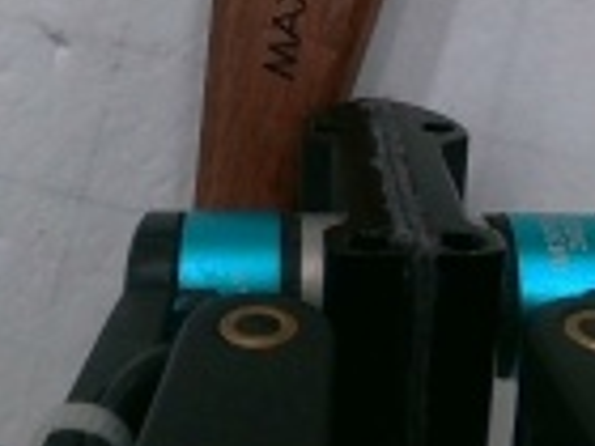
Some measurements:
> Tell me the distance from the camera to point <197, 223>. Use meters.
about 0.079 meters
> Depth difference? point <155, 184> vs. point <240, 146>. Use meters.
about 0.023 meters
> Is point <312, 112> less than 0.05 meters out from the lens? Yes or no?
no
> Looking at this photo, would you say point <524, 146> is nearer to the camera than point <448, 184>? Yes or no?
no
